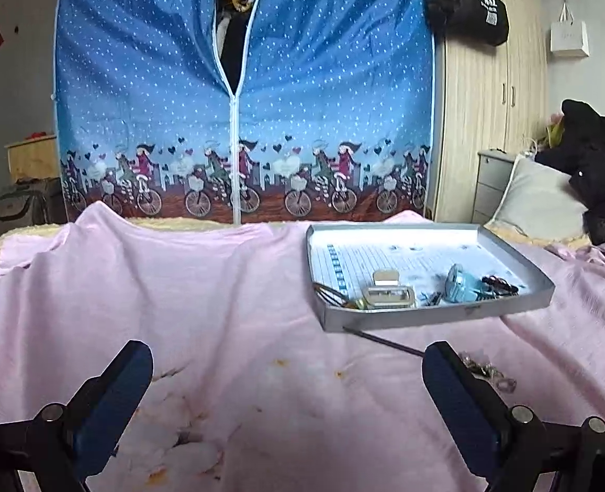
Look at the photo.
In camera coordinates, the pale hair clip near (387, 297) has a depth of 36.0 centimetres.
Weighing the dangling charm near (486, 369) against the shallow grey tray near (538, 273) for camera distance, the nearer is the dangling charm.
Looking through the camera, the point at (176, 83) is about 96.6 centimetres away.
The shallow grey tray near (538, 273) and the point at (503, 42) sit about 114.8 centimetres from each other.
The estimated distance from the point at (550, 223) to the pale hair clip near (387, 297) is 71.3 centimetres.
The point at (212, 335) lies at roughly 30.8 centimetres from the camera.
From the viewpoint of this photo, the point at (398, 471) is 16.5 centimetres away.
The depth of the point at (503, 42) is 94.5 centimetres.
